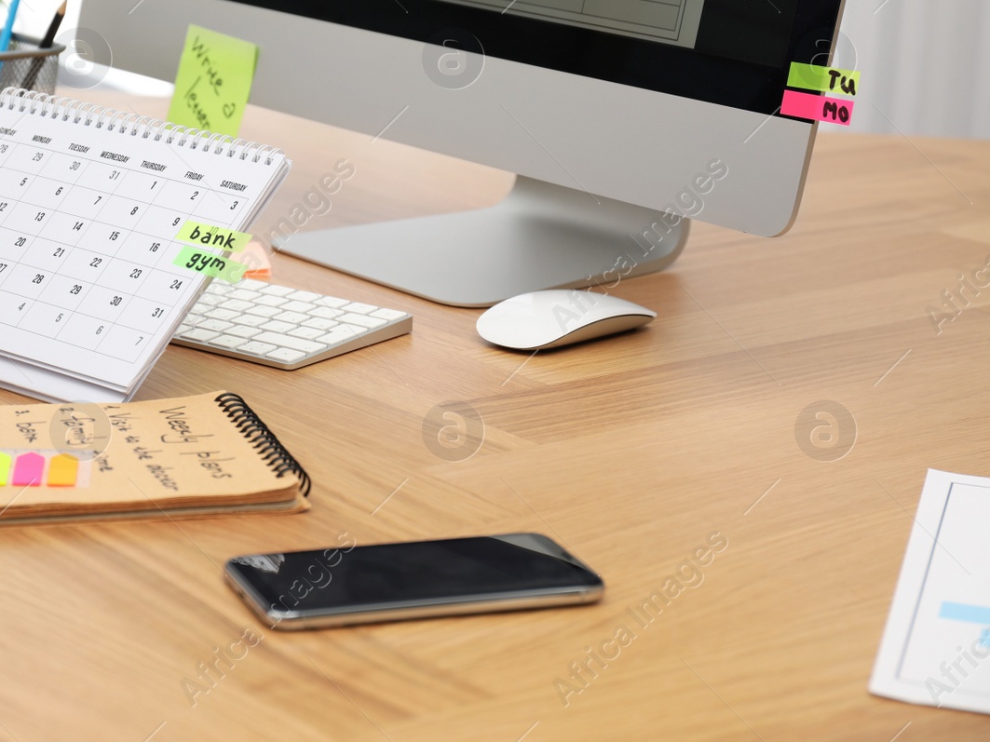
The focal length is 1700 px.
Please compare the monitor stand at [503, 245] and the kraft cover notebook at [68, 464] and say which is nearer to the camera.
Should be the kraft cover notebook.
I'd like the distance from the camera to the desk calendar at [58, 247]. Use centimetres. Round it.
Roughly 77 cm.
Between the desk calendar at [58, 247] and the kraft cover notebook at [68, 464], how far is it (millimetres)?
I get 141 mm.
